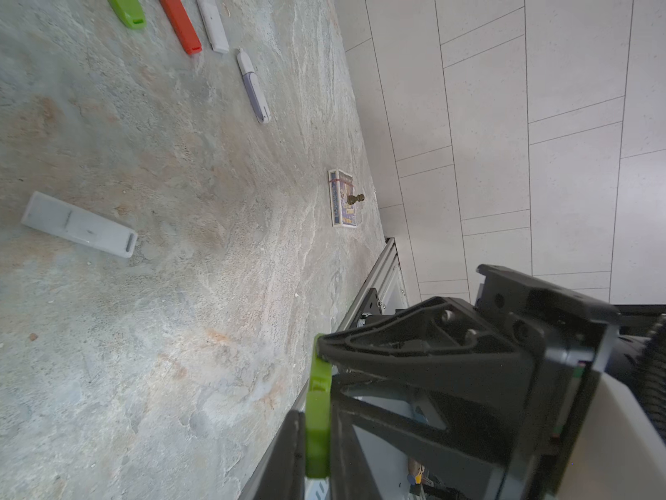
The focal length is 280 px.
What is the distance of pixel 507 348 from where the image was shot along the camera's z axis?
0.12 meters

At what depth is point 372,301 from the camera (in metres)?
0.54

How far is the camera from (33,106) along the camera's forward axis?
0.15 meters

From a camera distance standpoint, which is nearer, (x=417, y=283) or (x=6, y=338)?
(x=6, y=338)

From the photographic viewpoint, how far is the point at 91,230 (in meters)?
0.17

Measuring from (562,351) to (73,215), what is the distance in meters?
0.25

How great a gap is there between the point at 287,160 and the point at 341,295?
0.22 meters

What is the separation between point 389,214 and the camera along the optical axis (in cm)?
74.3

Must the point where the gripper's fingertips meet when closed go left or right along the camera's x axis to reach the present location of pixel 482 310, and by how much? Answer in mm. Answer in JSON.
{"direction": "right", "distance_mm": 82}

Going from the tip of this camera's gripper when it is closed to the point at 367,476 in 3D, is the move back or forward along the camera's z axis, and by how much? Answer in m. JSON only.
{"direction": "back", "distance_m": 0.031}

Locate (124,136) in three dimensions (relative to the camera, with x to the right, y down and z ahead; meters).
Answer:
(-0.145, -0.073, 0.190)

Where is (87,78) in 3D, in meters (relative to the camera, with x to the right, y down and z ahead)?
(-0.156, -0.102, 0.174)

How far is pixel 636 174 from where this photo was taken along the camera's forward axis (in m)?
0.55

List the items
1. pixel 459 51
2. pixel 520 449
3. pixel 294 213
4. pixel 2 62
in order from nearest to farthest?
1. pixel 520 449
2. pixel 2 62
3. pixel 294 213
4. pixel 459 51

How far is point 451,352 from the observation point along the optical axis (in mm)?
123

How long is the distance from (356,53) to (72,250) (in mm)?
630

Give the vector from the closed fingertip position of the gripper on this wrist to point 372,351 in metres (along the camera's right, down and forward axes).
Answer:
(0.022, -0.010, 0.037)

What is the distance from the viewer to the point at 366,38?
0.59 m

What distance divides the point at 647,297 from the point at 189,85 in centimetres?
92.8

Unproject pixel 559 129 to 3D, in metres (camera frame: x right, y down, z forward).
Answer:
(0.426, -0.212, 0.558)

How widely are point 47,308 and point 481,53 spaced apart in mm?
698

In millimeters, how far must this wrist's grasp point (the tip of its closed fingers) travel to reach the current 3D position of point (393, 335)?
72

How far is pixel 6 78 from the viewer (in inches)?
5.60

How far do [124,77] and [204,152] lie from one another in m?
0.07

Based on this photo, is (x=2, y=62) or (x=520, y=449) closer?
(x=520, y=449)

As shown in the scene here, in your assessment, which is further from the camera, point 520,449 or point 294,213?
point 294,213

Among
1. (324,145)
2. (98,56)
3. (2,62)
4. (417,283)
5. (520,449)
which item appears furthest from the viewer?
(417,283)
